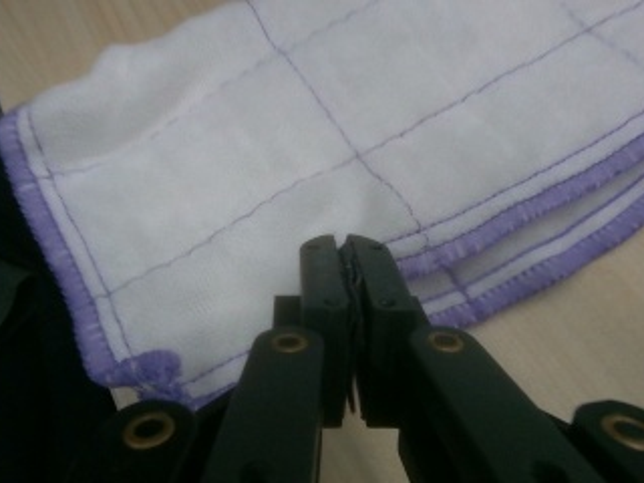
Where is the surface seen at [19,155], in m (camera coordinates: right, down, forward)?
(-0.100, -0.028, 0.139)

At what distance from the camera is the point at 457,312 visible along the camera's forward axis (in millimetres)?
117

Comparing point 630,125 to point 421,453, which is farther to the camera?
point 630,125

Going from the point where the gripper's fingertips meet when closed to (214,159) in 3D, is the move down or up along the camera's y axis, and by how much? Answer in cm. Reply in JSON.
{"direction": "up", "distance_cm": 3.2}

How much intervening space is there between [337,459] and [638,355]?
8.3 cm

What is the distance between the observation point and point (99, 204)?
0.424 ft

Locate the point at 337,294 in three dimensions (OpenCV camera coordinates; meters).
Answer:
(0.003, 0.010, 0.080)

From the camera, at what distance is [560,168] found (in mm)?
136

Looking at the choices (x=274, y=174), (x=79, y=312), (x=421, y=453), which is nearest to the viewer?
(x=421, y=453)

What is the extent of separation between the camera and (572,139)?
5.52 inches

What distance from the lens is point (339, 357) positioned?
77 mm

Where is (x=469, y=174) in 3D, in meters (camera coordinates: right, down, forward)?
(0.045, -0.021, 0.137)

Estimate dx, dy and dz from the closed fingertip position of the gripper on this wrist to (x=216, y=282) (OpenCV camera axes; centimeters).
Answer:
(-3.0, 0.4, 0.0)

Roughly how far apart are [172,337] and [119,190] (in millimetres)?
53

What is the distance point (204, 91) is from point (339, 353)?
0.376 feet

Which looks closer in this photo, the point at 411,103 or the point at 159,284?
the point at 159,284

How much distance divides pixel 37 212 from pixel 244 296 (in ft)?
0.24

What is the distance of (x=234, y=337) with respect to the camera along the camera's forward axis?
0.11 m

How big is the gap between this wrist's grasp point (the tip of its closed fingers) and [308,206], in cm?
2.1

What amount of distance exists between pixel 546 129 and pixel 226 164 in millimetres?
102

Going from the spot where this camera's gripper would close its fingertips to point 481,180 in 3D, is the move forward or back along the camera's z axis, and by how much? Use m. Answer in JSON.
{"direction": "forward", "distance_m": 0.023}

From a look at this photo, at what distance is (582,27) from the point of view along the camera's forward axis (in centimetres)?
15.9

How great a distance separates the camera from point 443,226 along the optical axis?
0.426ft

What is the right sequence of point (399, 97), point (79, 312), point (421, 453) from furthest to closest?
point (399, 97) > point (79, 312) > point (421, 453)

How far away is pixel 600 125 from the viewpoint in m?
0.14

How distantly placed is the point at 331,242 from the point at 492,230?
54 mm
